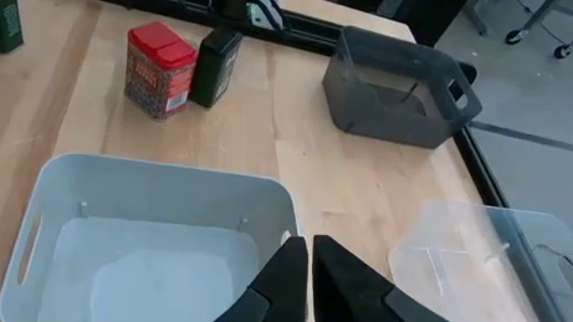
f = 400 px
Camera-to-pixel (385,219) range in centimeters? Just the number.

47.5

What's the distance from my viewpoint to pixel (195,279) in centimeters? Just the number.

34.6

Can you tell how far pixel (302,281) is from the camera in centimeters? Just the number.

7.5

